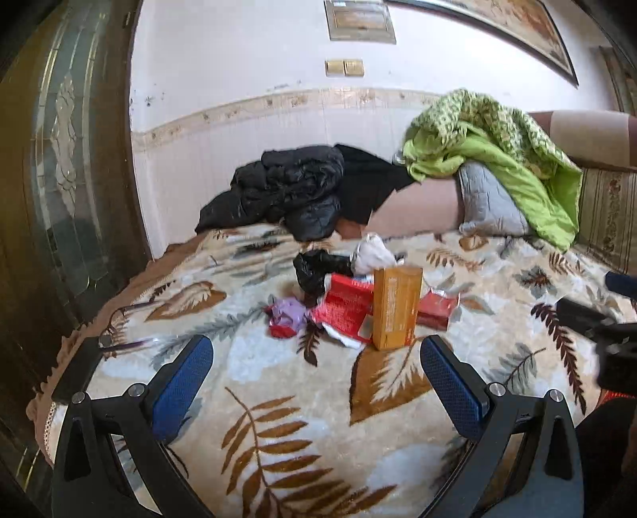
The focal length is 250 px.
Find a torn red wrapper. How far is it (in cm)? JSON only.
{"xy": [344, 313], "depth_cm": 32.1}
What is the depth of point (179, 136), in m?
0.883
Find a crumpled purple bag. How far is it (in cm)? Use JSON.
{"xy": [291, 315], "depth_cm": 31.4}
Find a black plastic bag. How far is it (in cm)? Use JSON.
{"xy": [319, 267], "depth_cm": 36.0}
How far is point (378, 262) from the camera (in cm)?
35.2
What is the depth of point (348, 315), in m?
0.318
